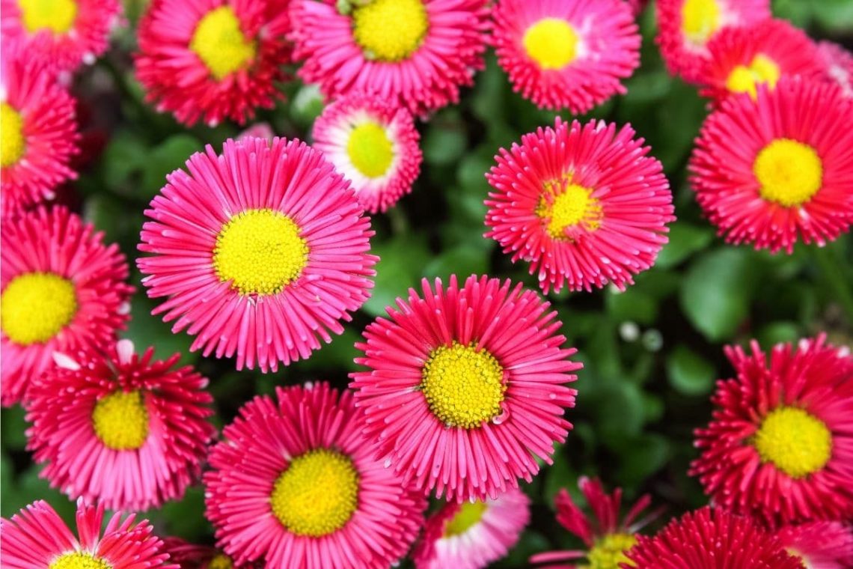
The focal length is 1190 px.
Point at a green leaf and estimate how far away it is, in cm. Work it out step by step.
Pixel: (719, 292)
Endpoints: (705, 336), (735, 248)
Size in the image = √((735 - 705)² + (336 - 248)²) = 93 px
Physical size ≈ 2.0 cm
Distance from the camera = focal length · physical size / size in the image = 1190 · 2.0 / 93 = 25.6 cm
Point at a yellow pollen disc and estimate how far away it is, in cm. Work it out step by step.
Pixel: (260, 251)
Endpoints: (213, 257), (307, 245)
Size in the image = √((307 - 213)² + (257 - 245)²) = 95 px
Physical size ≈ 1.5 cm
Distance from the camera = focal length · physical size / size in the image = 1190 · 1.5 / 95 = 18.8 cm
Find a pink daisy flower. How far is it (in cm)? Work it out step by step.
Pixel: (257, 251)
Endpoints: (146, 221), (371, 285)
Size in the image = √((371 - 146)² + (285 - 221)²) = 234 px
Physical size ≈ 3.8 cm
Distance from the camera = focal length · physical size / size in the image = 1190 · 3.8 / 234 = 19.3 cm
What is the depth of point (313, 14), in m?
0.21
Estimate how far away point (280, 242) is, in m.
0.19
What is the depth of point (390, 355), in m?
0.19
